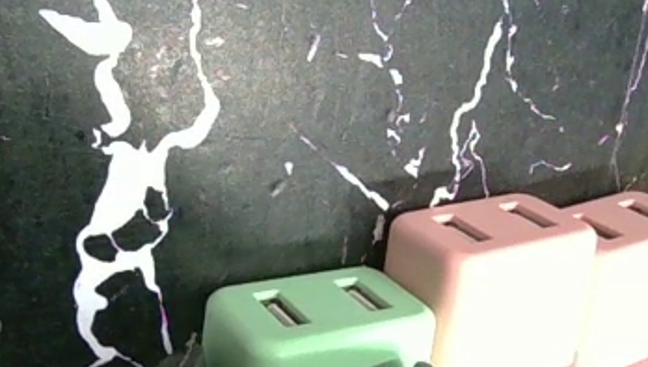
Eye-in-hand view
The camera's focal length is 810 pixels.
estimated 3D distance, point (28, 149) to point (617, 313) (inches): 5.1
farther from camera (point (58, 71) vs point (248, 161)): point (248, 161)
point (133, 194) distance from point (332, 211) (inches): 1.6
